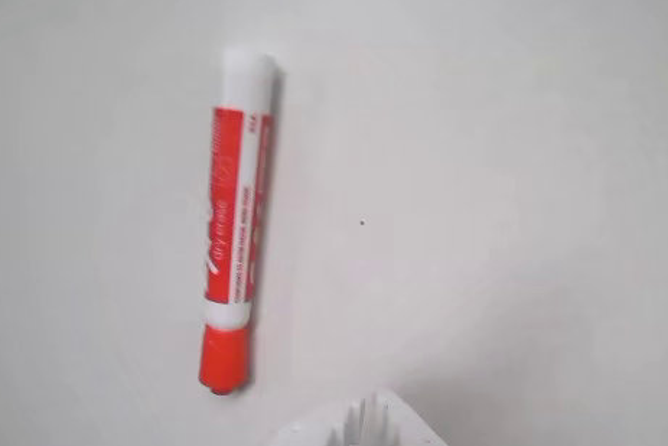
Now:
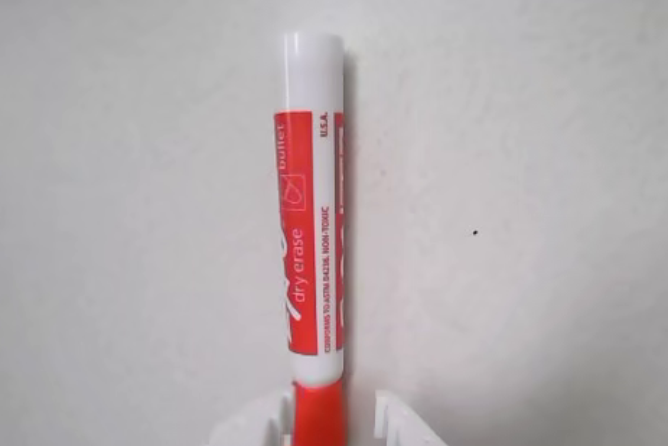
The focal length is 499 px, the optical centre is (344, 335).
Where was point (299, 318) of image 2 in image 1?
[216, 272]
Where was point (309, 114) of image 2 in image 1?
[241, 113]
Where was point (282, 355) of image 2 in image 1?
[200, 304]
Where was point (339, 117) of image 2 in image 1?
[266, 119]
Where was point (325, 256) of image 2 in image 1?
[242, 225]
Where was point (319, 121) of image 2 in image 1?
[249, 120]
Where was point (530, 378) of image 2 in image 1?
[393, 341]
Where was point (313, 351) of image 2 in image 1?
[225, 300]
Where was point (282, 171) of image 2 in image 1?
[214, 153]
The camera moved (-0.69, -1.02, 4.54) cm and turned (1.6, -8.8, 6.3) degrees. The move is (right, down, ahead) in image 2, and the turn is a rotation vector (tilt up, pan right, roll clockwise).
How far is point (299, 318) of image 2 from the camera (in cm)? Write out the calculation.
Match in image 1: (216, 272)
Lens distortion: small
Without the rotation = (216, 272) rotated by (-1.6, 8.8, -6.3) degrees = (290, 297)
Parallax in y = 297 − 318 = -21 px
Pixels from centre = 297 − 335 = -38 px
Depth = (focal length × move down − pixels from centre × move ahead) ÷ parallax = (499 × (-1.02) − (-38) × 4.54) ÷ (-21) = (-508.98 − (-172.52)) ÷ (-21) = -336.46 ÷ (-21) = 16.0 cm
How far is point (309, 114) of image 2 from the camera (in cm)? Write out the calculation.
Match in image 1: (241, 113)
Lens distortion: small
Without the rotation = (241, 113) rotated by (-1.6, 8.8, -6.3) degrees = (298, 142)
Parallax in y = 142 − 114 = 28 px
Pixels from centre = 142 − 335 = -193 px
Depth = (focal length × move down − pixels from centre × move ahead) ÷ parallax = (499 × (-1.02) − (-193) × 4.54) ÷ 28 = (-508.98 − (-876.22)) ÷ 28 = 367.24 ÷ 28 = 13.1 cm
